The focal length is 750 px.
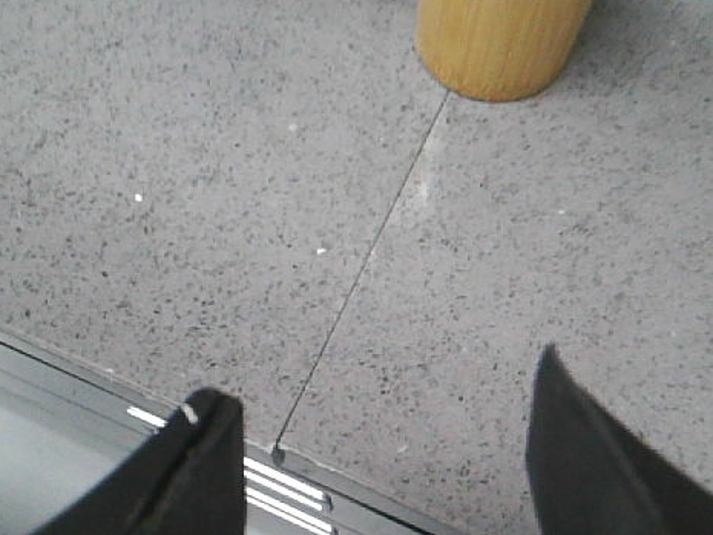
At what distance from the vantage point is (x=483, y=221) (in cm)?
34.7

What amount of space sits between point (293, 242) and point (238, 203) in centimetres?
3.3

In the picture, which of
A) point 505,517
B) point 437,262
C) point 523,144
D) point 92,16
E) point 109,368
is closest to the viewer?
point 505,517

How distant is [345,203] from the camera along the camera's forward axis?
1.148 ft

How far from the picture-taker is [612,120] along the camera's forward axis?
371 mm

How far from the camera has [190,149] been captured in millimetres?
361

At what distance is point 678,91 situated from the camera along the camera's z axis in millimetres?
379

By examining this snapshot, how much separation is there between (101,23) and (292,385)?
21.8cm

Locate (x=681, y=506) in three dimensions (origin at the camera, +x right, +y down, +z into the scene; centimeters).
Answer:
(3.3, 2.4, 7.8)

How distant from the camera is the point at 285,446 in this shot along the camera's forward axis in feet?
1.003

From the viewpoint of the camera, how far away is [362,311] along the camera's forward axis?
0.328 metres

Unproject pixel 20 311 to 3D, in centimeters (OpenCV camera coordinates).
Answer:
(-14.3, 1.9, 32.7)

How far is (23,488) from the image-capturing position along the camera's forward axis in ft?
3.590

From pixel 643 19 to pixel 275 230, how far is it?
22.9cm

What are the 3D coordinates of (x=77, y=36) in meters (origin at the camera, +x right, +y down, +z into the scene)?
(-0.143, -0.119, 0.388)

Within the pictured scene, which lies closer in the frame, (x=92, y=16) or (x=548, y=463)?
(x=548, y=463)

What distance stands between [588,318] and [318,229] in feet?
0.411

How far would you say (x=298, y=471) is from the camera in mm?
315

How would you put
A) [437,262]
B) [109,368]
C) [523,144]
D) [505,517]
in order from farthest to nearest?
[523,144] → [437,262] → [109,368] → [505,517]

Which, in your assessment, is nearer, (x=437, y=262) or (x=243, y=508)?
(x=243, y=508)

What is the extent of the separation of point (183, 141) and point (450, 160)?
0.129 meters

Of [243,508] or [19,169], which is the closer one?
[243,508]

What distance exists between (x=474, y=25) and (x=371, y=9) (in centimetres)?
8.6
